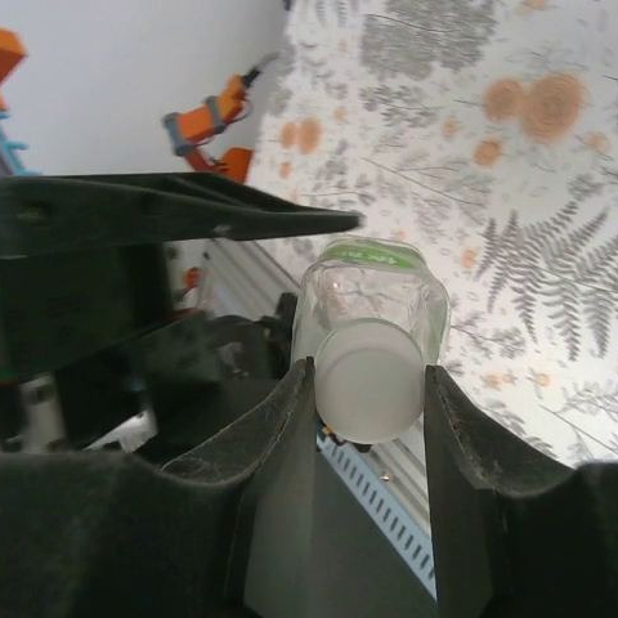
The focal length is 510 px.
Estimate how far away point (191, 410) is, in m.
0.218
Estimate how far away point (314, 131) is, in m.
0.540
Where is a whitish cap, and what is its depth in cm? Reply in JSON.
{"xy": [368, 380], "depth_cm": 13.8}
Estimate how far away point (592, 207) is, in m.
0.327
